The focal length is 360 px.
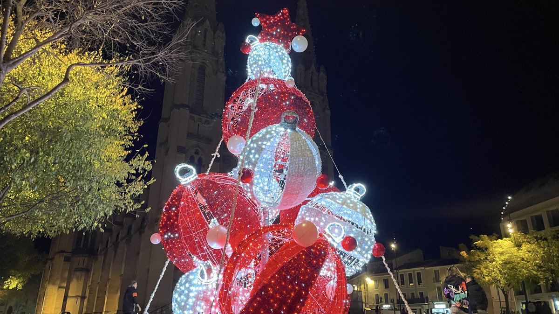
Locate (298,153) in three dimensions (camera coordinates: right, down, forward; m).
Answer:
(0.31, -0.05, 5.64)

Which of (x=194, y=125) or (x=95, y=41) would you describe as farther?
(x=194, y=125)

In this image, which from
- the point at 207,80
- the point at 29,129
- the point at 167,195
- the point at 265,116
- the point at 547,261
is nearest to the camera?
the point at 265,116

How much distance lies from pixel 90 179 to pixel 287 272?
8393 millimetres

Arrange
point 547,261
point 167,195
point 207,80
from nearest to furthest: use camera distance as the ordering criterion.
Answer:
point 547,261, point 167,195, point 207,80

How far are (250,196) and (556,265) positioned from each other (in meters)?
23.8

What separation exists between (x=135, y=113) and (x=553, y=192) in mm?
34033

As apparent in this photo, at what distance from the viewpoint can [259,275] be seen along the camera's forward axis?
4.84 meters

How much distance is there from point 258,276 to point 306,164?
185 centimetres

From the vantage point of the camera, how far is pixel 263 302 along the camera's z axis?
4449 mm

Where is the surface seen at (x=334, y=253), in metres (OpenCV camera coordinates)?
(0.82, 1.43, 5.27)

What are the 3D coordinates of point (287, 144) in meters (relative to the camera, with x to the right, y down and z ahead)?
(0.13, -0.20, 5.77)

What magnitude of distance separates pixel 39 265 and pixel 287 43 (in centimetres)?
4360

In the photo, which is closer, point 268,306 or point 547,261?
point 268,306

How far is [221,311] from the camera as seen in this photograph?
5.02m

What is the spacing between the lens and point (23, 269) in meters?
32.8

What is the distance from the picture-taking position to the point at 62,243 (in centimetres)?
4125

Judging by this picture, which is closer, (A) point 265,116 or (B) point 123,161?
(A) point 265,116

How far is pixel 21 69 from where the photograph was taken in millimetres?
10094

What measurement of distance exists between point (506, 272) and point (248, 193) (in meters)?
24.2

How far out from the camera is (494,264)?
24391 millimetres

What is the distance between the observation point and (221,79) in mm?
35500

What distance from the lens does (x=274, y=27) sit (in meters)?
7.57
